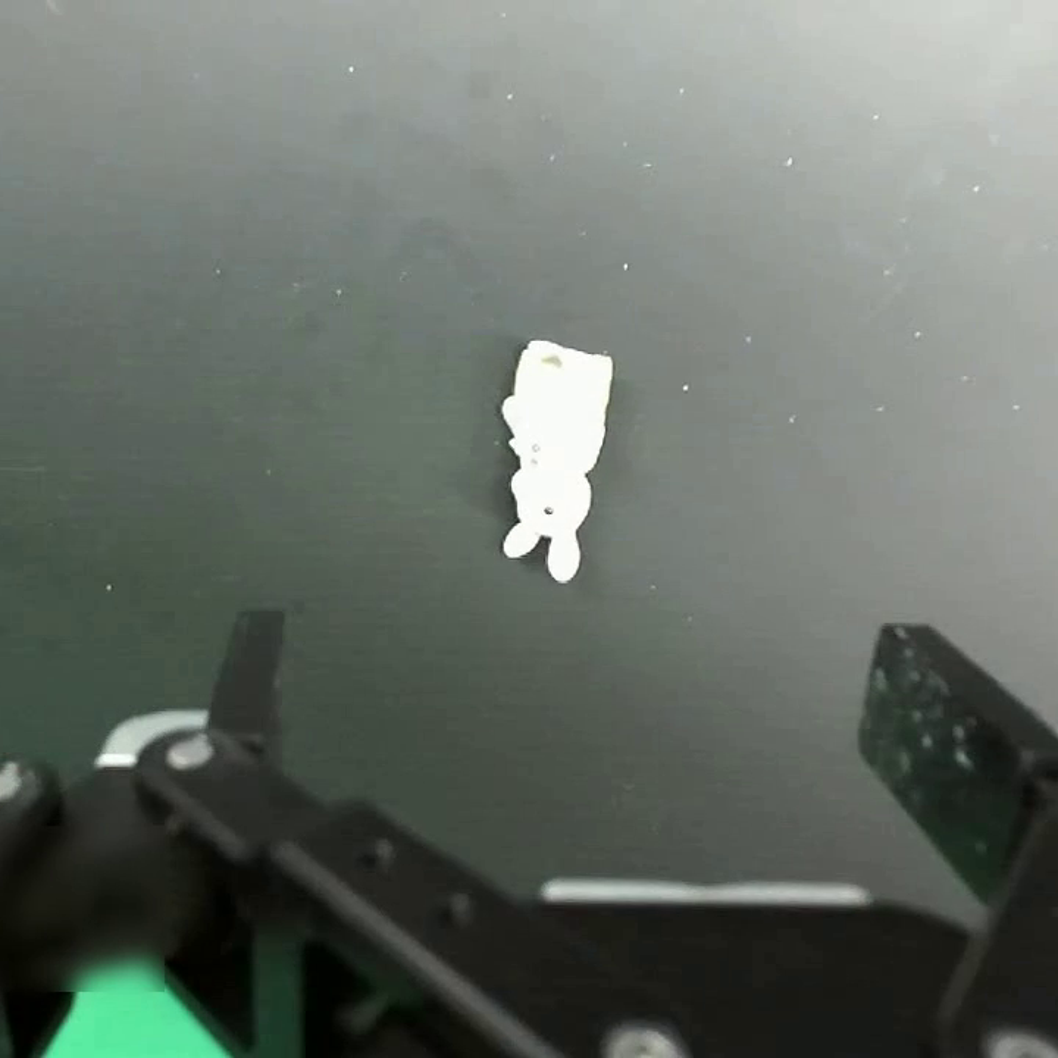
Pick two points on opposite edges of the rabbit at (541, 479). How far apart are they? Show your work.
True span ≈ 9.4 cm
Edges: (527, 555), (567, 347)
Apparent span = √((567 - 527)² + (555 - 347)²) = 212 px
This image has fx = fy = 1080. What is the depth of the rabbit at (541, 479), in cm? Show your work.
Distance = focal length · true span / apparent span = 1080 · 9.4 / 212 = 47.9 cm
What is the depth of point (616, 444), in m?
0.465
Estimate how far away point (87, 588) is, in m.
0.525
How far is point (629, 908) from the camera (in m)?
0.093
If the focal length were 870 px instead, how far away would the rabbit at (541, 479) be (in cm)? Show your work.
Distance = focal length · true span / apparent span = 870 · 9.4 / 212 = 38.6 cm
